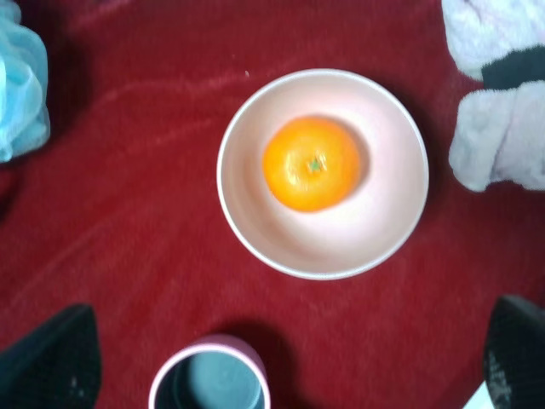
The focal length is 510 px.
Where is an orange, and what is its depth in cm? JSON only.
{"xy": [311, 158], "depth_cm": 37.9}
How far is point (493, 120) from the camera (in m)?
0.374
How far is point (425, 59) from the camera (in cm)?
43.1
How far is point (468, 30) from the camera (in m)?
0.380
